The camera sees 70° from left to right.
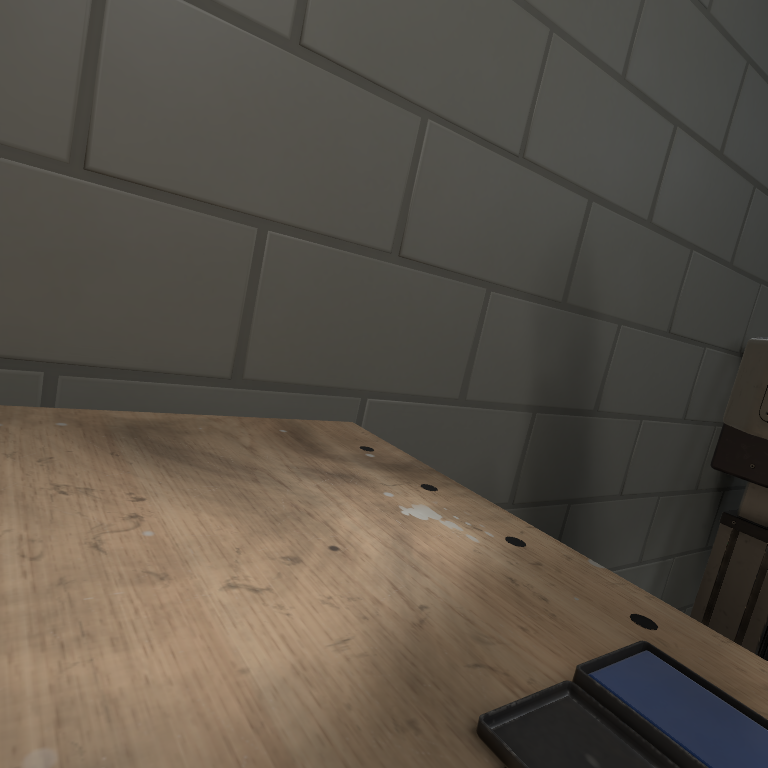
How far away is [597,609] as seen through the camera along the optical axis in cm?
39.3

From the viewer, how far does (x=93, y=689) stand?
0.23 m

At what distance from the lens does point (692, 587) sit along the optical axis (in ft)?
6.38

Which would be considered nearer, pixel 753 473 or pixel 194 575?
pixel 194 575

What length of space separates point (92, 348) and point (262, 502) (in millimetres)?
359

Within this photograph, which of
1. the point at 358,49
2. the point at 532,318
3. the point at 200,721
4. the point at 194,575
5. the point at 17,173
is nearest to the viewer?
the point at 200,721

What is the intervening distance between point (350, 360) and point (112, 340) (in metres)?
0.35

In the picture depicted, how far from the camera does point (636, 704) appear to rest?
0.896 ft

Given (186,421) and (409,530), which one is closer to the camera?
(409,530)

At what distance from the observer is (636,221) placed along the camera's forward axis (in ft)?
4.02

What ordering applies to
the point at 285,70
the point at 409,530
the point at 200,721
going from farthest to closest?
the point at 285,70, the point at 409,530, the point at 200,721

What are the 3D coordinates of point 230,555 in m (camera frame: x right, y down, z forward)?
(-0.100, 0.111, 0.357)

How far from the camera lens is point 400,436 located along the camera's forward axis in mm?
981

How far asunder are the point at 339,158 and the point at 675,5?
860 mm

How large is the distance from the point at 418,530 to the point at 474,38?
78.4cm

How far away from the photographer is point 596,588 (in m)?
0.43

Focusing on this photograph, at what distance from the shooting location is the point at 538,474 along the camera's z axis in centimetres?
124.9

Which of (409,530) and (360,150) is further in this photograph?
(360,150)

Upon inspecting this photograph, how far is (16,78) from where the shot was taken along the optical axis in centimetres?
56.2

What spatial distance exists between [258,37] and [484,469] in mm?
840

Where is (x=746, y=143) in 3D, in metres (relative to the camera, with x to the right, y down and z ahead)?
(0.927, -0.615, 1.407)

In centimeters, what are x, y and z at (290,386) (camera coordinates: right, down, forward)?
(-14.1, 0.4, 83.2)

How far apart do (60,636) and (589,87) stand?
1.16 m
